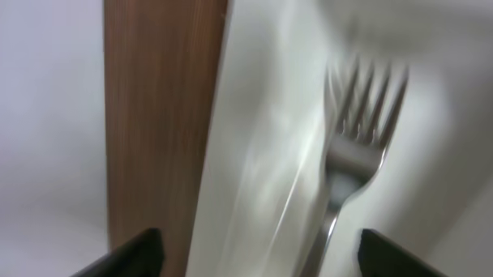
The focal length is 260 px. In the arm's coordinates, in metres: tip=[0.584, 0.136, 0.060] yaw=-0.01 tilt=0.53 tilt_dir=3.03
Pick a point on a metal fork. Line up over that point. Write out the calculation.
Metal fork: pixel (357, 142)
Going straight down, the gripper lands at: (314, 173)
Offset right in the image ≈ 0.021 m
Offset up in the image ≈ 0.022 m
Image right, in the arm's axes = (cos(yaw), sin(yaw)) = (cos(-0.01), sin(-0.01)) = (1.000, -0.010)
Image up, in the arm's axes = (-sin(yaw), cos(yaw)) = (0.010, 1.000)
Move = offset right × image right + offset up × image up = 0.021 × (1.000, -0.010) + 0.022 × (0.010, 1.000) = (0.021, 0.022) m
Target = tip + move = (0.584, 0.136) + (0.021, 0.022) = (0.605, 0.158) m
Distance to move = √(0.021² + 0.022²) = 0.030 m
Lined up already (within 0.02 m)? 0.030 ≥ 0.02, so no
